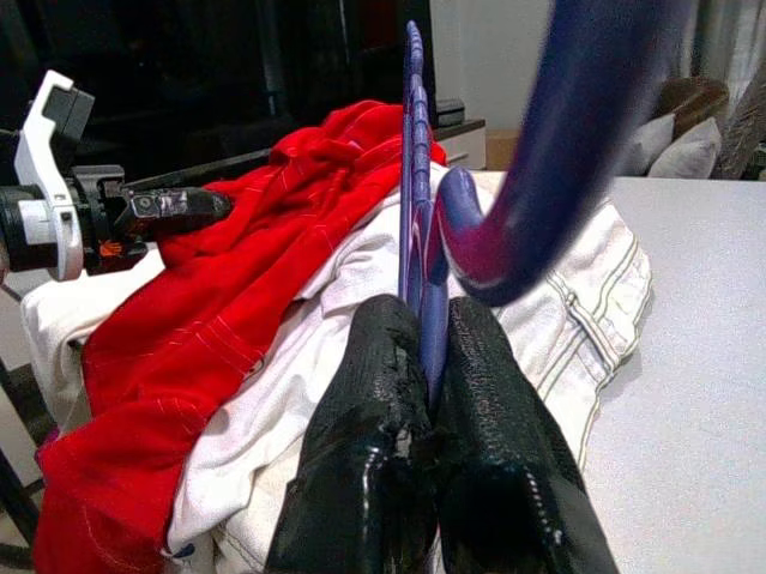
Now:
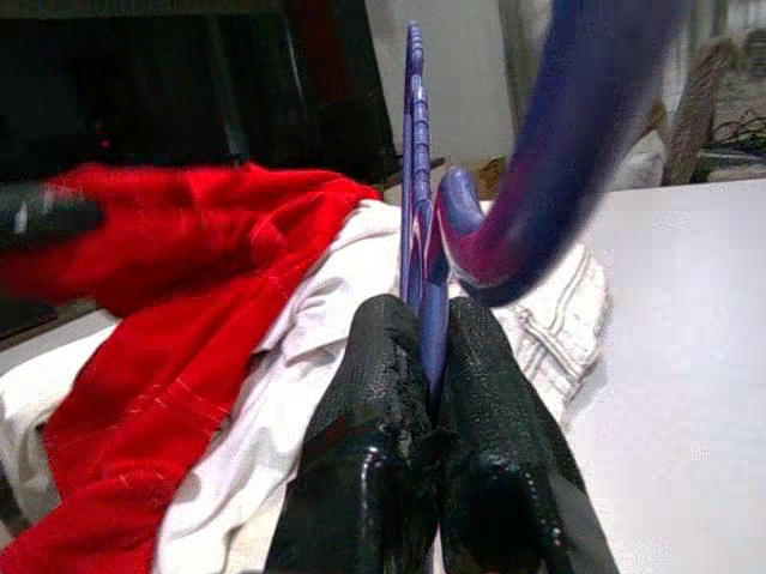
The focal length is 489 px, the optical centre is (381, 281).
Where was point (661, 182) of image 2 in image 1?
[710, 174]
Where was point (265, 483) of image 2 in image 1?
[292, 429]
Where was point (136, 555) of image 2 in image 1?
[164, 476]
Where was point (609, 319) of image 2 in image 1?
[649, 311]
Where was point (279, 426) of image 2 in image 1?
[312, 375]
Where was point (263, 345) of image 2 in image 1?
[302, 294]
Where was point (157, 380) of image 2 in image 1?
[198, 316]
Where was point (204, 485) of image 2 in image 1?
[233, 423]
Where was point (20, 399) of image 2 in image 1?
[55, 314]
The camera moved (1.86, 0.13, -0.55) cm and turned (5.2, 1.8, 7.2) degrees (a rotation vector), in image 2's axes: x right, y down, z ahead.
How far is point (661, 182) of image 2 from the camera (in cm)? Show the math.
Same point in image 1: (710, 174)
Lens distortion: small
Corrected for the turn = (710, 174) rotated by (-5.2, -1.8, -7.2) degrees = (670, 184)
Shift in x = 670 - 661 = 9 px, too small to triangulate
Depth by eye ≈ 123.3 cm
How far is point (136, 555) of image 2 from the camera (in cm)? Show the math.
Same point in image 1: (164, 476)
Lens distortion: small
Corrected for the turn = (164, 476) rotated by (-5.2, -1.8, -7.2) degrees = (166, 561)
Shift in x = 166 - 136 = 30 px
Pixels from centre = 166 - 381 = -215 px
Depth = (focal length × move right - pixels from centre × move ahead) / shift = (489 × 1.86 - (-215) × (-0.55)) / 30 = (909.54 - 118.25) / 30 = 791.29 / 30 = 26.4 cm
